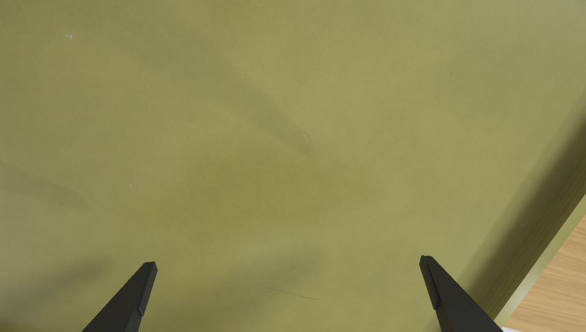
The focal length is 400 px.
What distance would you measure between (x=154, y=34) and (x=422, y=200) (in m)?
0.122

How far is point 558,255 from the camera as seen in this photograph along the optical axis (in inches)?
7.64

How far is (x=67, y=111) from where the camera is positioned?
0.140 metres

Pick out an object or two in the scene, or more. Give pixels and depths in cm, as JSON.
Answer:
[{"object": "tray", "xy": [285, 158], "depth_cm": 15.6}]

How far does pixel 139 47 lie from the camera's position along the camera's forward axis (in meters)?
0.136

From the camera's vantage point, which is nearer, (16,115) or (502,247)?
(16,115)

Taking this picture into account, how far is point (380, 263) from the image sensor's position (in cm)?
17.9

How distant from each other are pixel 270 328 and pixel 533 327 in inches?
5.42

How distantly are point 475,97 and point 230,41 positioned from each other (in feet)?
0.314

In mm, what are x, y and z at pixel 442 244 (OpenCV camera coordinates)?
(67, 35, 180)

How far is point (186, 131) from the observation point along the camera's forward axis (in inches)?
5.81

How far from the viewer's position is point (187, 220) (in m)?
0.160

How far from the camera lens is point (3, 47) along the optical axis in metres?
0.131

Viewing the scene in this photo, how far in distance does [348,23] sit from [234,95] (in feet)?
0.156

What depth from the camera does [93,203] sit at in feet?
0.502

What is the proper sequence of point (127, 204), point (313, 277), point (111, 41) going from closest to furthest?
1. point (111, 41)
2. point (127, 204)
3. point (313, 277)

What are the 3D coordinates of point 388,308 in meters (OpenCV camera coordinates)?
(0.045, 0.067, 0.189)

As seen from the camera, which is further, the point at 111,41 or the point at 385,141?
the point at 385,141
